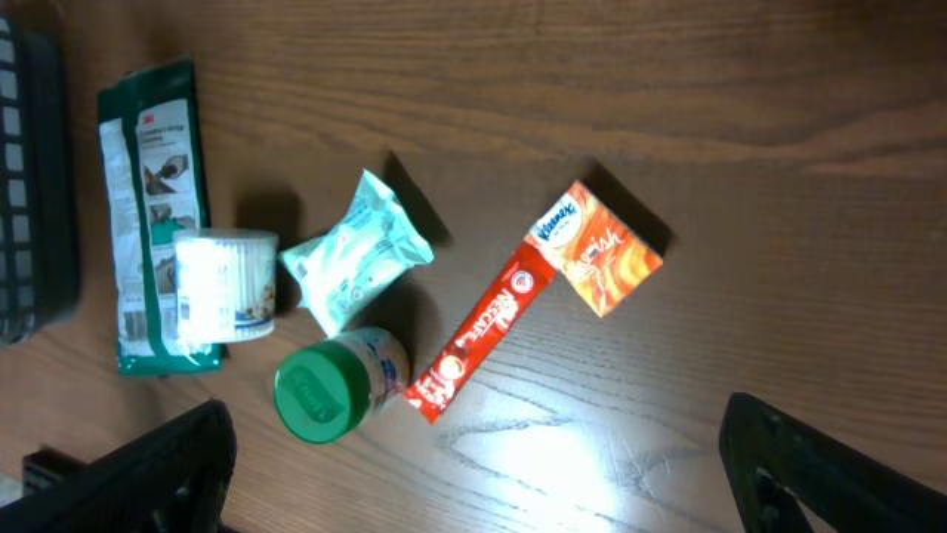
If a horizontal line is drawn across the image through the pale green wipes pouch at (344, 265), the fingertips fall below it.
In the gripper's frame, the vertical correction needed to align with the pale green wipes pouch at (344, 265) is 81 millimeters down.
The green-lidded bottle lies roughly 234 millimeters from the fingertips.
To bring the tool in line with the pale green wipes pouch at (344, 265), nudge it left.
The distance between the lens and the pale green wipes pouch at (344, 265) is 365 millimeters.
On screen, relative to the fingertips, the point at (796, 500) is lower.
